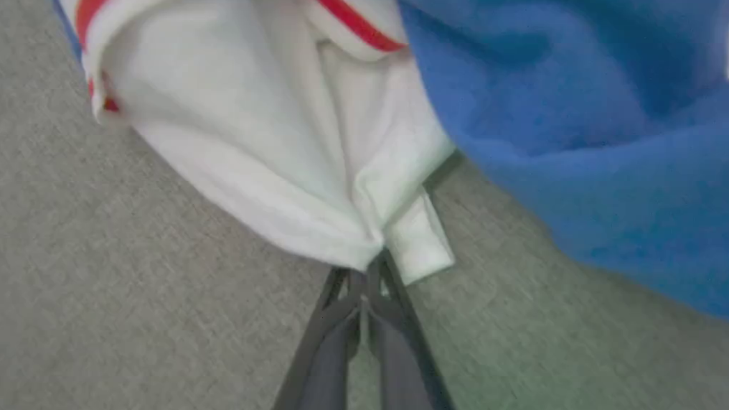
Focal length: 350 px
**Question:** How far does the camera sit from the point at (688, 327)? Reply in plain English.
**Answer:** Looks like 9.0 cm.

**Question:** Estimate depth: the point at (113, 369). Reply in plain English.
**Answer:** The point at (113, 369) sits about 11.1 cm away.

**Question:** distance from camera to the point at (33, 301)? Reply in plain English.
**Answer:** Estimated at 12.1 cm.

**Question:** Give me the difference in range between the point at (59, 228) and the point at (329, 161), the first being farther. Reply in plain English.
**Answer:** Close to 2.2 cm.

